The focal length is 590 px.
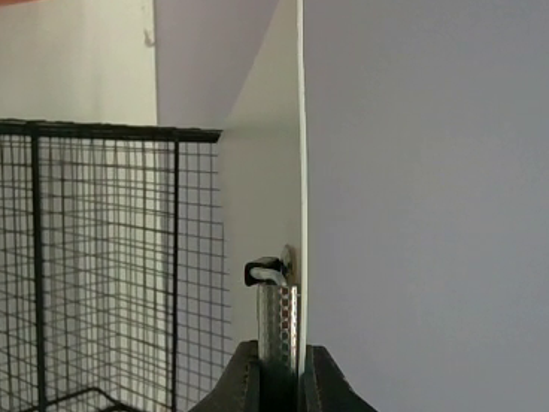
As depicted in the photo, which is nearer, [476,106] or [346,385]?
[346,385]

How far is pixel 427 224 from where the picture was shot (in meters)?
0.454

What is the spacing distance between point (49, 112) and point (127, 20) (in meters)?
0.124

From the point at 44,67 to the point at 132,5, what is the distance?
11.6 cm

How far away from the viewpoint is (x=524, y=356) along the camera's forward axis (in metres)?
0.420

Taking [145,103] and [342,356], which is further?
[145,103]

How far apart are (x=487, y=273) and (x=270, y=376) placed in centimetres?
35.2

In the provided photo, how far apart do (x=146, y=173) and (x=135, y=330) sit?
15.9cm

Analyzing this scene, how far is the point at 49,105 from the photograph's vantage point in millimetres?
509

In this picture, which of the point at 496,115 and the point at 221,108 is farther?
the point at 221,108

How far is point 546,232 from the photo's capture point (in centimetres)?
40.5

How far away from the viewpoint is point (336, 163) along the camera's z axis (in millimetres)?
494

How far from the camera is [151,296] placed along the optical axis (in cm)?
60.3

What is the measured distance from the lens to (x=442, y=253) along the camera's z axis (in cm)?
44.9

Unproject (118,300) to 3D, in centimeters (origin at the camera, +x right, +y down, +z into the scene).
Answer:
(-15.2, 9.3, 57.1)

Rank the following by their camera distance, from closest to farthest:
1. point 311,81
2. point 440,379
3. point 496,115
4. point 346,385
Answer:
1. point 346,385
2. point 496,115
3. point 440,379
4. point 311,81

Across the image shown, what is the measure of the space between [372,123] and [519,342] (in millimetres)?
202

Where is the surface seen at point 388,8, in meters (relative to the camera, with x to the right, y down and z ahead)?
(0.086, -0.149, 0.456)

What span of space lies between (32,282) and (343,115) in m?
0.298

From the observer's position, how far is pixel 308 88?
50.4cm

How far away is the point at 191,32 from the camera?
0.570 meters

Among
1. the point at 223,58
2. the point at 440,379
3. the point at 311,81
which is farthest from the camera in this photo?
the point at 223,58

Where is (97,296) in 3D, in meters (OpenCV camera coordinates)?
(-0.167, 0.086, 0.551)
